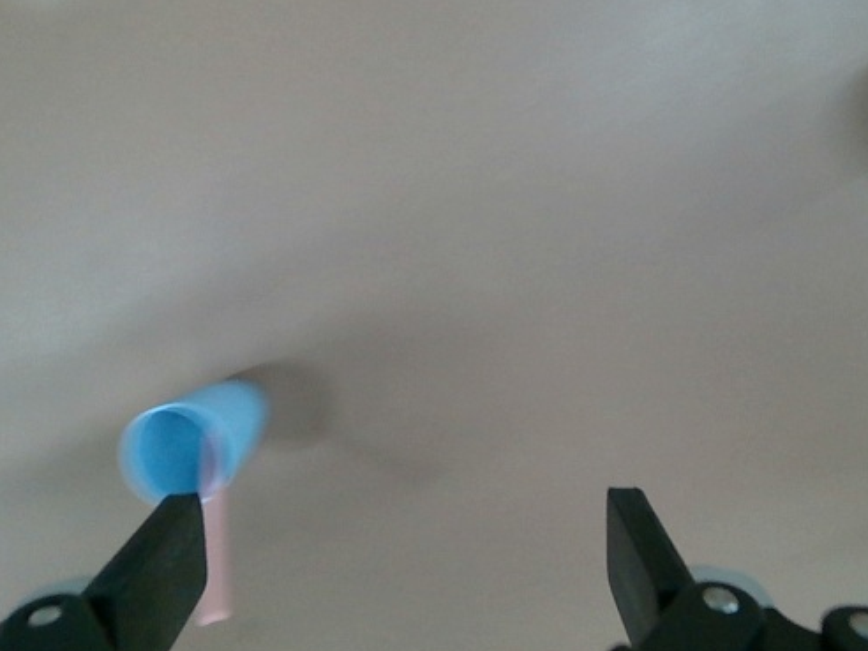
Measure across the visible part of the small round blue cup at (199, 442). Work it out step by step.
Real size ≈ 11.8 cm
Edge pixels: (124, 473), (267, 416)
Size in the image = √((267 − 124)² + (473 − 416)²) = 154 px
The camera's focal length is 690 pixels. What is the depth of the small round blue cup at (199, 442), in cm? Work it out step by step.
Distance from the camera = focal length × real size / size in the image = 690 × 11.8 / 154 = 52.9 cm
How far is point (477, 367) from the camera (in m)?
0.574
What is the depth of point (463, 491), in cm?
58.8
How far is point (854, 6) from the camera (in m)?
0.513
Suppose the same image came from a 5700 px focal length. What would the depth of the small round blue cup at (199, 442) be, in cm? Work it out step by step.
Distance from the camera = focal length × real size / size in the image = 5700 × 11.8 / 154 = 436.8 cm
